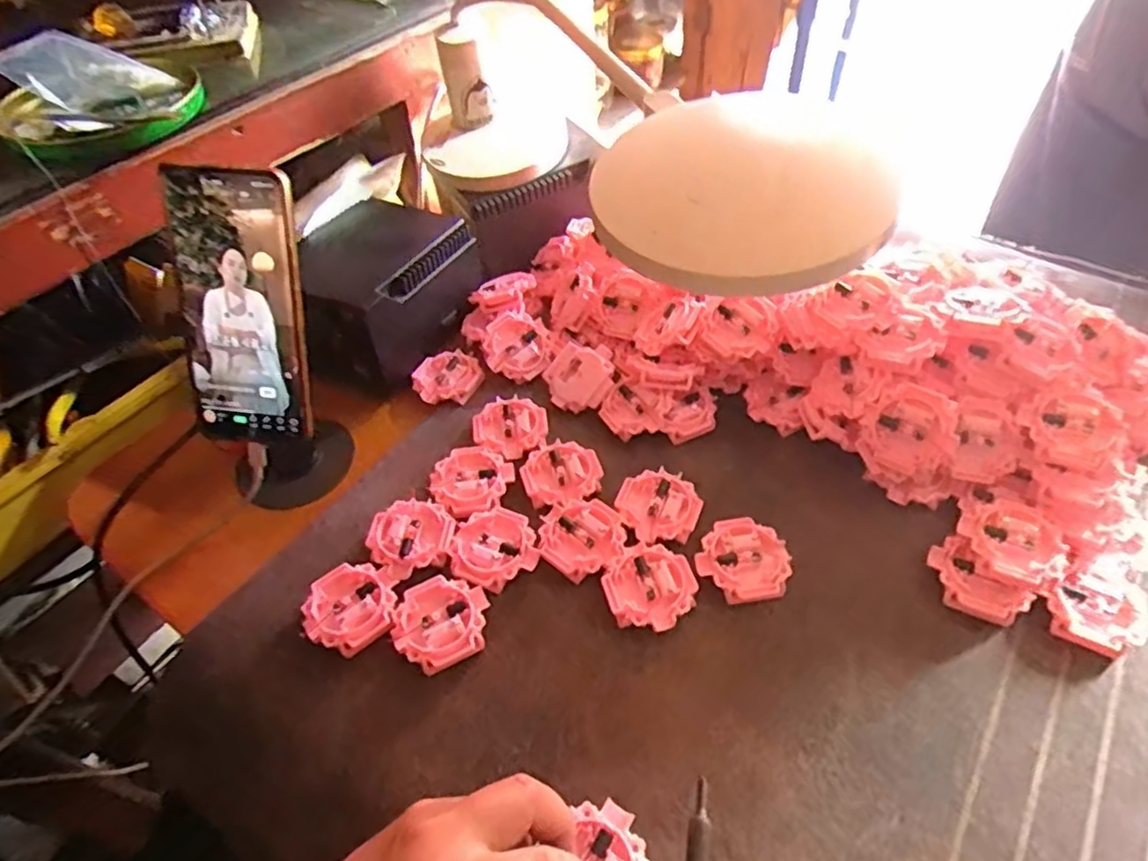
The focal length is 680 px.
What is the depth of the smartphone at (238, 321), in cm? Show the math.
Edge pixels: (221, 168), (262, 443)
Physical span across the view ≈ 16.7 cm
Apparent span = sqrt((262 - 221)^2 + (443 - 168)^2) = 278 px
Depth = focal length * physical span / apparent span = 680 * 16.7 / 278 = 40.8 cm
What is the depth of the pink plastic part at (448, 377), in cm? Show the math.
Edge pixels: (411, 376), (484, 376)
Physical span across the view ≈ 5.7 cm
Apparent span = 484 - 411 = 73 px
Depth = focal length * physical span / apparent span = 680 * 5.7 / 73 = 53.1 cm
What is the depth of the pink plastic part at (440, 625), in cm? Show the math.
Edge pixels: (437, 575), (437, 673)
Physical span across the view ≈ 5.6 cm
Apparent span = 673 - 575 = 98 px
Depth = focal length * physical span / apparent span = 680 * 5.6 / 98 = 38.9 cm
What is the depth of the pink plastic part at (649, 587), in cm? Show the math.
Edge pixels: (601, 586), (699, 586)
Physical span across the view ≈ 5.7 cm
Apparent span = 699 - 601 = 98 px
Depth = focal length * physical span / apparent span = 680 * 5.7 / 98 = 39.6 cm
